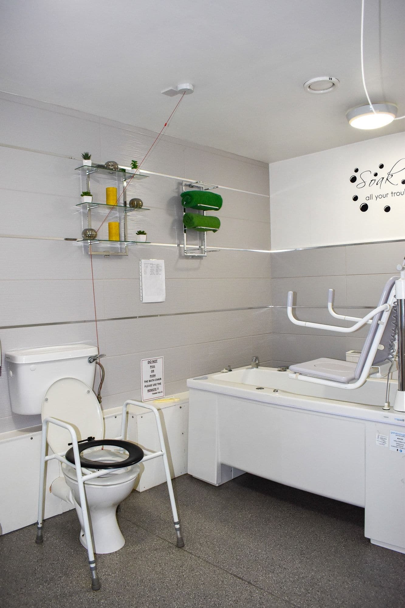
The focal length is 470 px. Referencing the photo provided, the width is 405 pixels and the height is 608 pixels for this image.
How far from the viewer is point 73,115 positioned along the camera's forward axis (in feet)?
9.58

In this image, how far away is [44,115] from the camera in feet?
9.16

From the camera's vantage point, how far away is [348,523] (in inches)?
102

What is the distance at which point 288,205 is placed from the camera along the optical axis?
14.0 ft

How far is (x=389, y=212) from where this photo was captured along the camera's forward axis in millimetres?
3598

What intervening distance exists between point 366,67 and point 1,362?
8.20ft

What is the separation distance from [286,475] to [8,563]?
5.01ft

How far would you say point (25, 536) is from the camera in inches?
98.6

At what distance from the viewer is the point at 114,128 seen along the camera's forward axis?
3.13 m

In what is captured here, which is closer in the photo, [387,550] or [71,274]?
[387,550]

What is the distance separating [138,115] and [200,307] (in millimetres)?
1489

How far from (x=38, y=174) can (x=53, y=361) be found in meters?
1.11

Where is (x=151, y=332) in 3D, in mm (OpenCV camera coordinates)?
(-370, 204, 3396)

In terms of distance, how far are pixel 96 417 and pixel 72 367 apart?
0.33 meters

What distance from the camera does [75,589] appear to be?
2053mm

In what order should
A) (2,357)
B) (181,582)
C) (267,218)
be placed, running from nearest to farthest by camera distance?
(181,582), (2,357), (267,218)

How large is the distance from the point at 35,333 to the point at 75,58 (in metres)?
1.49

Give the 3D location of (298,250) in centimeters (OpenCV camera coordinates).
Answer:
(86, -48, 421)

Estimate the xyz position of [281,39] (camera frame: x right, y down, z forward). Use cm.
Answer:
(36, -122, 217)

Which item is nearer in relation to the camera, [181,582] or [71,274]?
[181,582]

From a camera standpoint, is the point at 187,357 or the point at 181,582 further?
the point at 187,357

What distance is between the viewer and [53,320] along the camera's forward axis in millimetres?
2850

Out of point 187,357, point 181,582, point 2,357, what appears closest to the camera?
point 181,582
